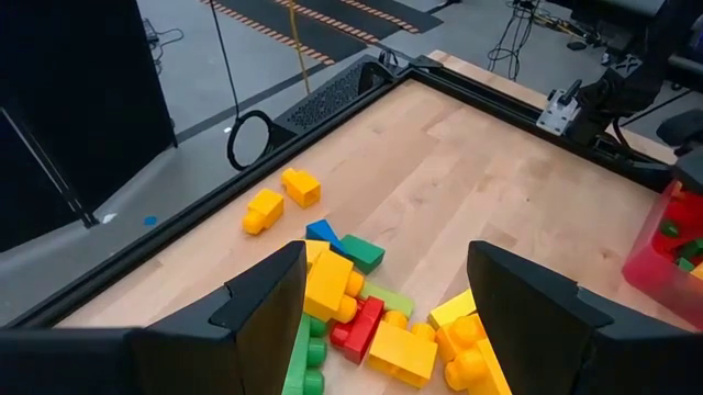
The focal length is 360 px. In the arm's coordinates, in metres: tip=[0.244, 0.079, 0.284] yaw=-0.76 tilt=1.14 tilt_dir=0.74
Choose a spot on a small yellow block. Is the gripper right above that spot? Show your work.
Small yellow block: at (303, 188)
Going straight down, the gripper lands: below the picture
Gap right in the picture: about -0.043 m
Gap up in the picture: about 0.294 m
Picture right, in the arm's axes = (cos(yaw), sin(yaw)) = (cos(-0.76), sin(-0.76)) = (0.725, -0.689)
Picture up, in the arm's axes = (-sin(yaw), cos(yaw)) = (0.689, 0.725)
Move = gap right * picture right + gap up * picture up = -0.043 * (0.725, -0.689) + 0.294 * (0.689, 0.725) = (0.171, 0.243) m
Goal = tip + move = (0.244, 0.079) + (0.171, 0.243) = (0.415, 0.322) m
Distance to move = sqrt(0.171^2 + 0.243^2) = 0.297 m
Lined up (within 0.02 m)? 0.297 >= 0.02, so no
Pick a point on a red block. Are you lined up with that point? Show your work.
Red block: at (353, 334)
Going straight down, the gripper lands: below the picture
Gap right in the picture: about 0.027 m
Gap up in the picture: about 0.096 m
Picture right, in the arm's axes = (cos(yaw), sin(yaw)) = (cos(-0.76), sin(-0.76)) = (0.725, -0.689)
Picture up, in the arm's axes = (-sin(yaw), cos(yaw)) = (0.689, 0.725)
Move = gap right * picture right + gap up * picture up = 0.027 * (0.725, -0.689) + 0.096 * (0.689, 0.725) = (0.086, 0.051) m
Goal = tip + move = (0.244, 0.079) + (0.086, 0.051) = (0.330, 0.130) m
Distance to move = sqrt(0.086^2 + 0.051^2) = 0.100 m
Lined up (within 0.02 m)? 0.100 >= 0.02, so no
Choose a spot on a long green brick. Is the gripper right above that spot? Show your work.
Long green brick: at (397, 302)
Going straight down, the gripper lands: below the picture
Gap right in the picture: about 0.079 m
Gap up in the picture: about 0.143 m
Picture right, in the arm's axes = (cos(yaw), sin(yaw)) = (cos(-0.76), sin(-0.76)) = (0.725, -0.689)
Picture up, in the arm's axes = (-sin(yaw), cos(yaw)) = (0.689, 0.725)
Move = gap right * picture right + gap up * picture up = 0.079 * (0.725, -0.689) + 0.143 * (0.689, 0.725) = (0.156, 0.049) m
Goal = tip + move = (0.244, 0.079) + (0.156, 0.049) = (0.400, 0.128) m
Distance to move = sqrt(0.156^2 + 0.049^2) = 0.164 m
Lined up (within 0.02 m)? 0.164 >= 0.02, so no
